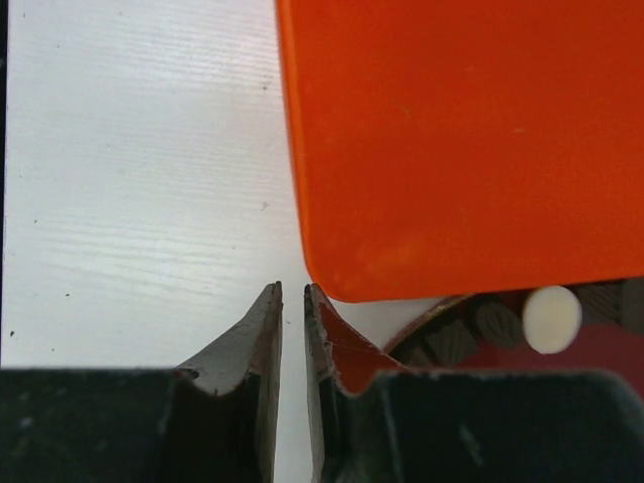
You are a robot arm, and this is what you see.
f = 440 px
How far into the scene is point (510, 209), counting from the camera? Close to 188 mm.
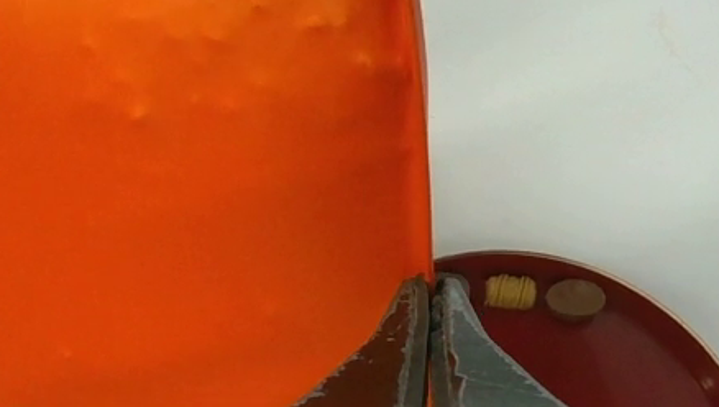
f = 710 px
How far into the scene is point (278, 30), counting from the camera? Close to 133 mm.
